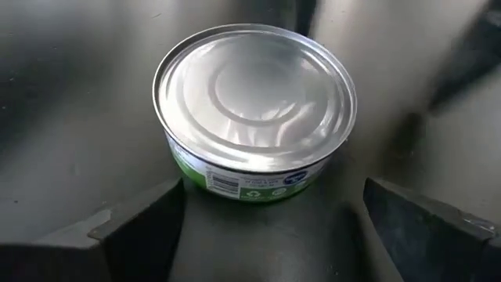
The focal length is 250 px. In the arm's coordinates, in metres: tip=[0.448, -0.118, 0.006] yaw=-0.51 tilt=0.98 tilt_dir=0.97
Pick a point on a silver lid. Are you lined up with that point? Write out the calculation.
Silver lid: pixel (254, 97)
Where the gripper would land if lowered straight down: (276, 187)
Error right in the picture ≈ -0.013 m
Error up in the picture ≈ 0.026 m
Picture right, in the arm's axes = (cos(yaw), sin(yaw)) = (cos(-0.51), sin(-0.51)) = (0.873, -0.488)
Picture up, in the arm's axes = (-sin(yaw), cos(yaw)) = (0.488, 0.873)
Move = error right × picture right + error up × picture up = -0.013 × (0.873, -0.488) + 0.026 × (0.488, 0.873) = (0.001, 0.029) m
Target = tip + move = (0.448, -0.118) + (0.001, 0.029) = (0.449, -0.089) m
Length of the move = √(0.001² + 0.029²) = 0.029 m
Lined up (within 0.02 m)? 0.029 ≥ 0.02, so no
